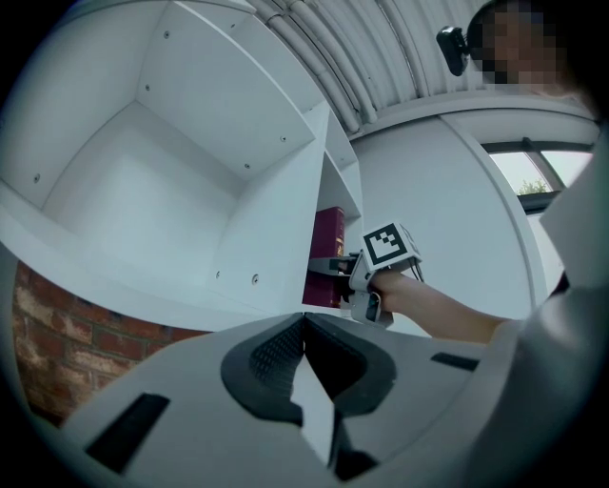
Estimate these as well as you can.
(1) Checking: how far is the book from my camera right now? Roughly is fine. Reply in plain English.
Solution: I'd say 29 centimeters.
(2) Guess how far the surface at (x=352, y=150) is from the lens. Roughly is fine. Reply in plain English.
Solution: Its depth is about 52 centimeters.
(3) i need the depth for the surface at (x=200, y=282)
Roughly is fine. Reply in plain English.
Solution: Close to 26 centimeters.
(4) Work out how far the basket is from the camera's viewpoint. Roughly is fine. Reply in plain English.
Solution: I'd need a view that shows the basket, and this one doesn't.
